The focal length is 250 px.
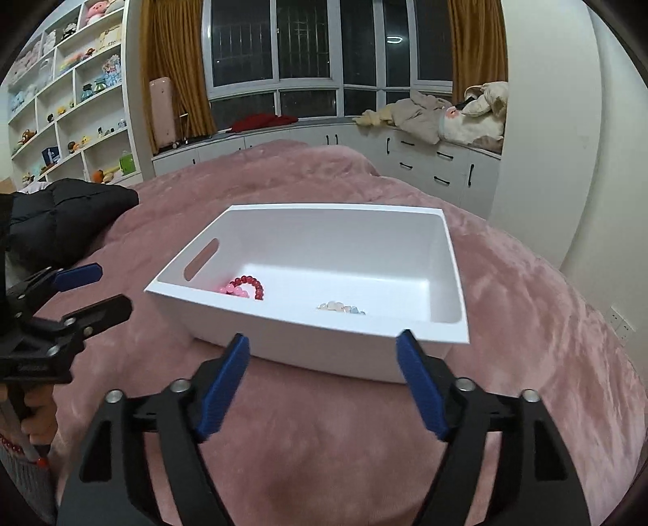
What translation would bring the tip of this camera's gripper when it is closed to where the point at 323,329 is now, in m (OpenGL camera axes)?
(-0.001, -0.005, -0.038)

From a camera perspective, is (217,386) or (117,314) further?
(117,314)

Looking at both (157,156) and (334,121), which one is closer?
(157,156)

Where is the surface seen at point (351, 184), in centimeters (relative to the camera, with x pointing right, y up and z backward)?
(6.7, 20.5, -57.2)

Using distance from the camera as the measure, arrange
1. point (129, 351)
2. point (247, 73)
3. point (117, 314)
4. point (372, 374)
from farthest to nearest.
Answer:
point (247, 73)
point (129, 351)
point (372, 374)
point (117, 314)

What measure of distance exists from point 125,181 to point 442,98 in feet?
7.956

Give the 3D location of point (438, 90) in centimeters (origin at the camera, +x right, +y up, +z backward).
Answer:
(98.0, 153.3, -154.6)

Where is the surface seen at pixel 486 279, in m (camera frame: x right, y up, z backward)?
(0.217, -0.013, -0.281)

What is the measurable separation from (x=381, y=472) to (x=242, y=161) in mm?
1048

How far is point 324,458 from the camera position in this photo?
0.156m

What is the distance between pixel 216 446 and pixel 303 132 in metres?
1.953

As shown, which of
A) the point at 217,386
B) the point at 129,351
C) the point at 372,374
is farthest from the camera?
the point at 129,351

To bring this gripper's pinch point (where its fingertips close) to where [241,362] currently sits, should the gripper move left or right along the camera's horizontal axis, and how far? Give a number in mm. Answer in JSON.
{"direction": "left", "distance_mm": 36}

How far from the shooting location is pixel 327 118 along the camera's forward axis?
2145mm

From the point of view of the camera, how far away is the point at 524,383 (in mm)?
166

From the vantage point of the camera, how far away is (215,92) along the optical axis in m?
1.636

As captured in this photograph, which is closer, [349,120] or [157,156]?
[157,156]

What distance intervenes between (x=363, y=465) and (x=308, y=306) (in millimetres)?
194

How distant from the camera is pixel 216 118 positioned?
1.805m

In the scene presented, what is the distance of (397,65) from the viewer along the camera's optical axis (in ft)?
6.033

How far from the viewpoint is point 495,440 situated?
0.136m

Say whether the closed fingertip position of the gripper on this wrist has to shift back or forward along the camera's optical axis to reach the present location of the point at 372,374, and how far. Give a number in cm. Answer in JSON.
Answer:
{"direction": "forward", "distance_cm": 7.1}

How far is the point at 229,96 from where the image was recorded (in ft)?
5.655

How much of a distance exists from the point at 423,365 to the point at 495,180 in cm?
134.7

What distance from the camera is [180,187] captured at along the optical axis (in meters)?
0.583

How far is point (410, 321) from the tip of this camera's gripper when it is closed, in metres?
0.056

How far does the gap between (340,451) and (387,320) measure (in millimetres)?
117
